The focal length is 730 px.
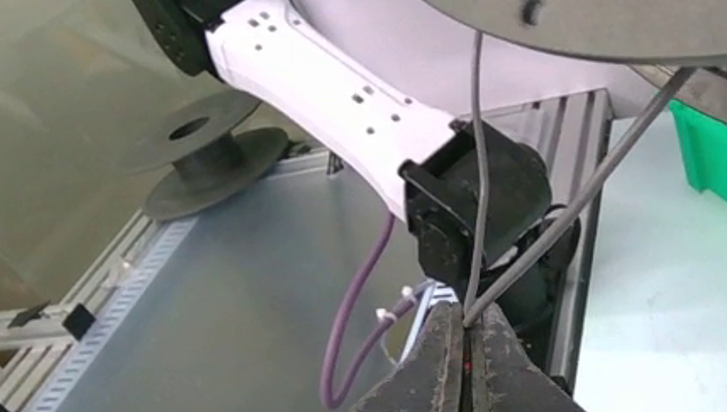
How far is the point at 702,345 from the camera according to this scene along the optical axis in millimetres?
434

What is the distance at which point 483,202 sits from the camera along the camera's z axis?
16.42 inches

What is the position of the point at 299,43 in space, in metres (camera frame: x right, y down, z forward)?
(-0.042, -0.112, 0.518)

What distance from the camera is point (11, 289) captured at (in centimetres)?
140.8

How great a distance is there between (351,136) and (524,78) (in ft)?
1.132

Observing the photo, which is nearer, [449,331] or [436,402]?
[436,402]

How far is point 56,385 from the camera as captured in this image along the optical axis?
73.2 cm

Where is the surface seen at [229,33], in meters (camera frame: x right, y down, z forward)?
(-0.091, -0.120, 0.532)

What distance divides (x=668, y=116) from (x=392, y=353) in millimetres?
335

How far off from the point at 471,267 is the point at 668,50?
35.6cm

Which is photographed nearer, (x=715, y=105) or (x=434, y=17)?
(x=715, y=105)

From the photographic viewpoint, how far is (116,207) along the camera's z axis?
4.539 ft

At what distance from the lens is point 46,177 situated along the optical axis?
1332 mm

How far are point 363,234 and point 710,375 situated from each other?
36.8cm

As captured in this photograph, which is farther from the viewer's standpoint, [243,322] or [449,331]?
[243,322]

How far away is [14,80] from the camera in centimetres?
125.5

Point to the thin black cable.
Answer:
[482, 160]

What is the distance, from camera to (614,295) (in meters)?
0.500
